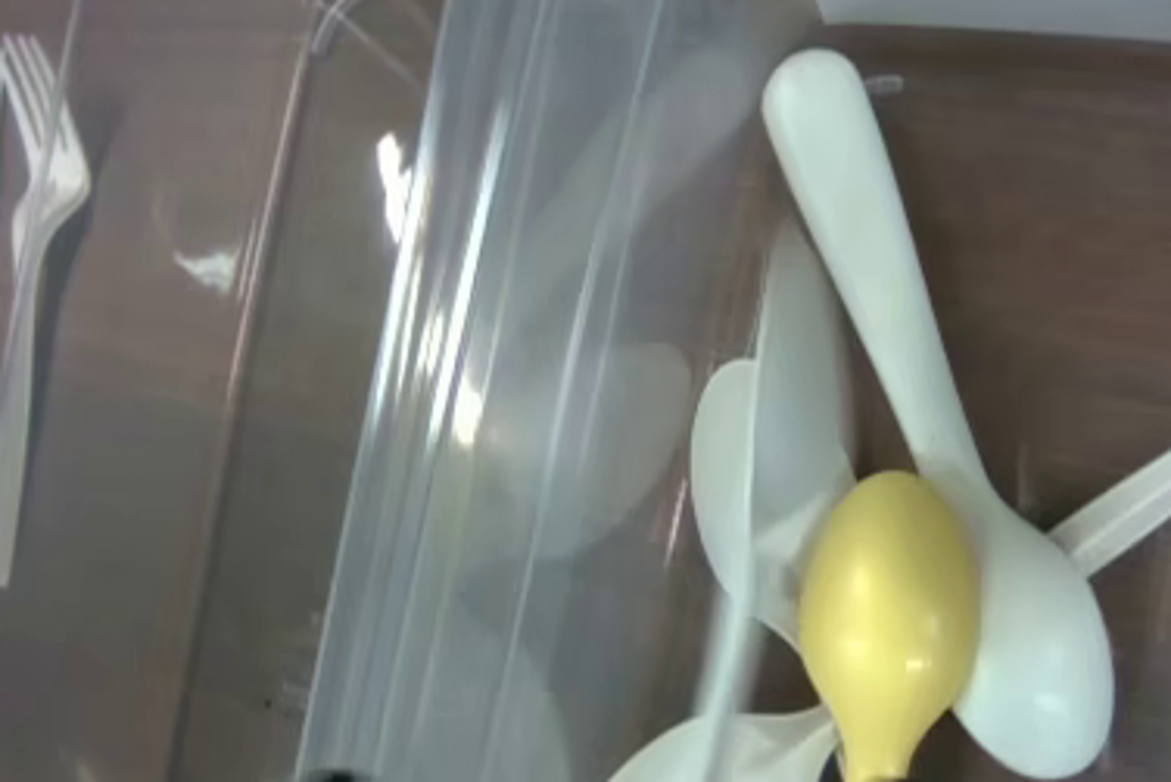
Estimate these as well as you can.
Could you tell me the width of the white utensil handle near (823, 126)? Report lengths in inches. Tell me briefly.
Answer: The white utensil handle near (823, 126) is roughly 0.7 inches across.
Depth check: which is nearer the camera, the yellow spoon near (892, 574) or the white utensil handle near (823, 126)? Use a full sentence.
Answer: The nearer to the camera, of the yellow spoon near (892, 574) and the white utensil handle near (823, 126), is the yellow spoon.
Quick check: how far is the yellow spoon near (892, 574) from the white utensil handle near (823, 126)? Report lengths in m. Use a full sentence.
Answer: A straight line from the yellow spoon near (892, 574) to the white utensil handle near (823, 126) would be 0.099 meters long.
